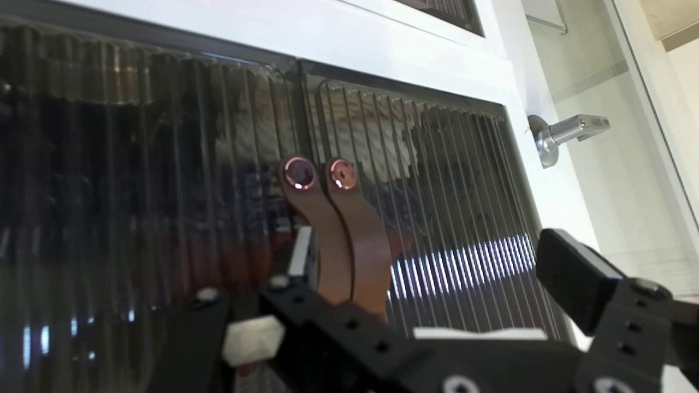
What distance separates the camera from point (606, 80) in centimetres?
113.4

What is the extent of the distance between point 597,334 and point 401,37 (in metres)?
0.234

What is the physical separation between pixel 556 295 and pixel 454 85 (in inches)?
7.34

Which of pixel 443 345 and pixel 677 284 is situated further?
pixel 677 284

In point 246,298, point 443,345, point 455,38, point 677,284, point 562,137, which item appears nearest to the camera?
point 443,345

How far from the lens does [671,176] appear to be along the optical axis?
40.83 inches

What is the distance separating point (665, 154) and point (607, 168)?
0.141 metres

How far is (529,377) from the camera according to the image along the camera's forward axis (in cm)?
8.5

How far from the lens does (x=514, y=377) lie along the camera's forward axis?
3.33 inches

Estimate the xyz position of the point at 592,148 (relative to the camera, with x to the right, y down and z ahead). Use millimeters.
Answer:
(699, -143, 1157)

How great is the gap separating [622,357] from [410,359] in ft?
0.142

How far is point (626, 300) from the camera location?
0.354 ft

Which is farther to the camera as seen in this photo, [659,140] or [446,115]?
[659,140]

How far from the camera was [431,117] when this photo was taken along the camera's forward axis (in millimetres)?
268

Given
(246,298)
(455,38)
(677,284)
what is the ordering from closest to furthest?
(246,298)
(455,38)
(677,284)

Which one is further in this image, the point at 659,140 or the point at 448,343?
the point at 659,140

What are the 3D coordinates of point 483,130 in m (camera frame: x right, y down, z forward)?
(0.098, -0.050, 0.296)

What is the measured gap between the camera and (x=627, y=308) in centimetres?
9.8

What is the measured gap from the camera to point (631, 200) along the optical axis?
1114 mm

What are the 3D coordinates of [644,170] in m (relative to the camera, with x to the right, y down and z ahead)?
(0.798, -0.075, 1.088)

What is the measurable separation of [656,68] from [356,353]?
1.368 m

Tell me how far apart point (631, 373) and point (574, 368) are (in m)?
0.013

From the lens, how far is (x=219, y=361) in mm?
87
